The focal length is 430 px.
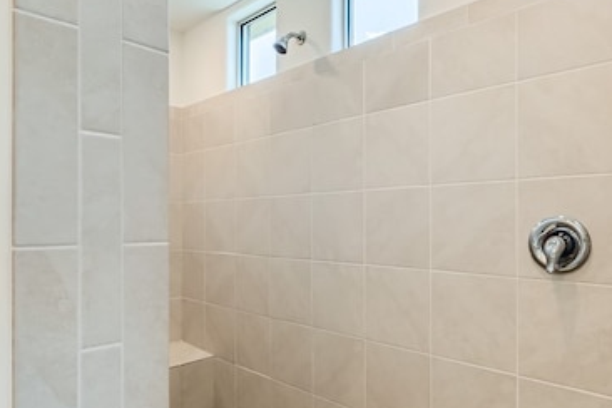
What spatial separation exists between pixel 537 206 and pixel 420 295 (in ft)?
1.62

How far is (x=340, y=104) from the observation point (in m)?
1.79

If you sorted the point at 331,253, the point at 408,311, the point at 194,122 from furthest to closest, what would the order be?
1. the point at 194,122
2. the point at 331,253
3. the point at 408,311

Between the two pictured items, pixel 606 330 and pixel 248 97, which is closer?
pixel 606 330

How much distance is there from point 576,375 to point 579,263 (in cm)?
31

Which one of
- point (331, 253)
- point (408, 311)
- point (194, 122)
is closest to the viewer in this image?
point (408, 311)

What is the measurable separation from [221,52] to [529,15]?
6.80 feet

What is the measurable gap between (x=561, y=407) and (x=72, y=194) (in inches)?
50.4

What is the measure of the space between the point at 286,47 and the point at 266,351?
149 cm

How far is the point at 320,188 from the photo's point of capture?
184cm

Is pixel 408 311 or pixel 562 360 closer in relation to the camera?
pixel 562 360

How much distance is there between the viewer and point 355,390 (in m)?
1.66

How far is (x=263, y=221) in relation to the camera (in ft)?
7.00

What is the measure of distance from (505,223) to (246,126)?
1.43 meters

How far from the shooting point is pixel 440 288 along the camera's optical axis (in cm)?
141

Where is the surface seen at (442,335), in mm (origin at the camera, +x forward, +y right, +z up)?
(1396, 464, -446)

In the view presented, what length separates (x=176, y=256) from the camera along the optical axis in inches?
106

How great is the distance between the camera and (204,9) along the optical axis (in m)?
2.84

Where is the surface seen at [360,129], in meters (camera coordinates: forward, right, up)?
(1.70, 0.22, 0.29)

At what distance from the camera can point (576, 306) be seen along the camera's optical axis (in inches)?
43.6

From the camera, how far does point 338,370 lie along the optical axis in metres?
1.73

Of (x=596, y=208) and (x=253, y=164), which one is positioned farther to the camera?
(x=253, y=164)

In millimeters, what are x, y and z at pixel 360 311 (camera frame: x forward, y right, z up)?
(1662, 220, -429)
